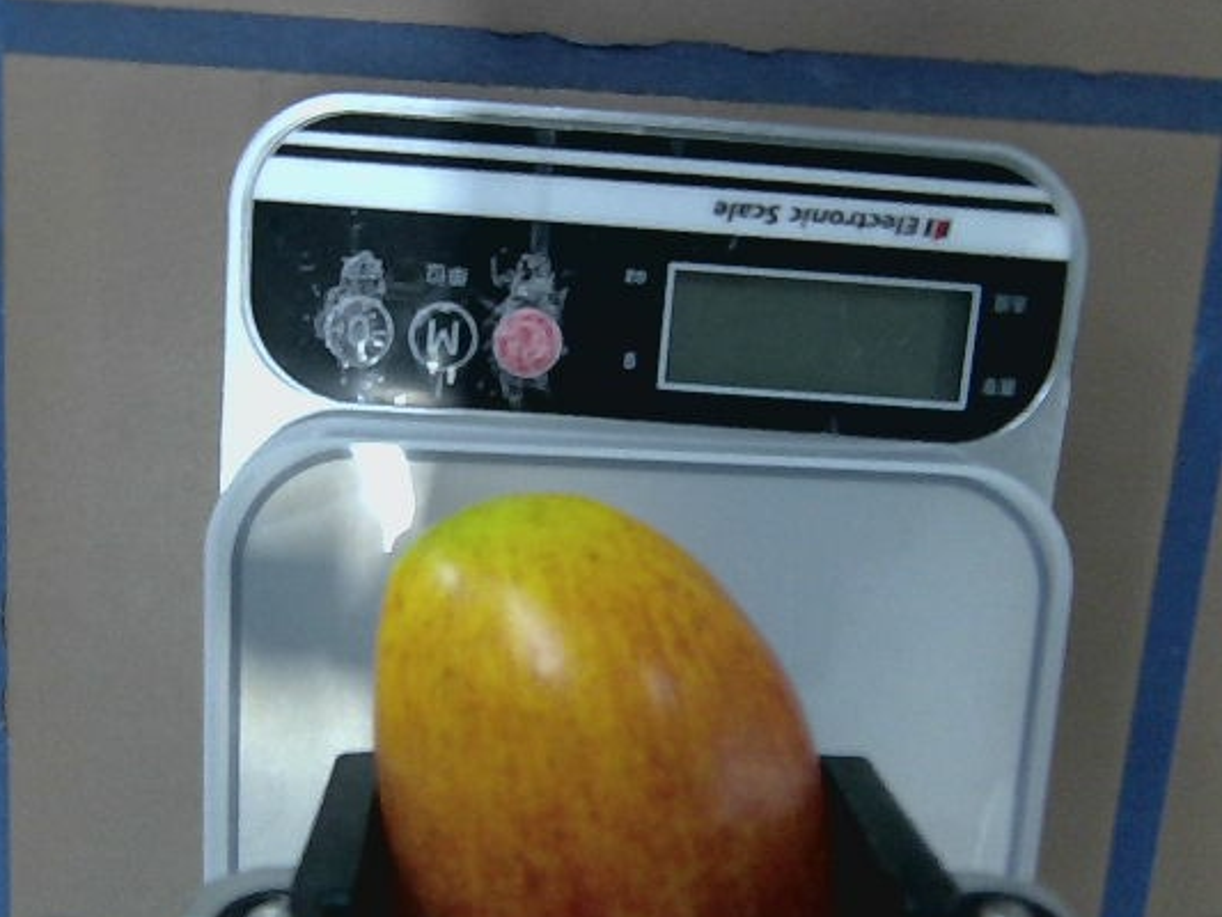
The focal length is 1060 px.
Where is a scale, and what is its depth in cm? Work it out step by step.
Location: (782, 340)
Opposite edges: (223, 484), (1054, 519)
Apparent size = √((1054 − 223)² + (519 − 484)²) = 832 px
Actual size ≈ 13.6 cm
Distance from the camera = focal length × actual size / apparent size = 1060 × 13.6 / 832 = 17.3 cm
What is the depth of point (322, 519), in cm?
17.3
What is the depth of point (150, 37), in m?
0.194
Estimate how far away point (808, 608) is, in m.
0.176
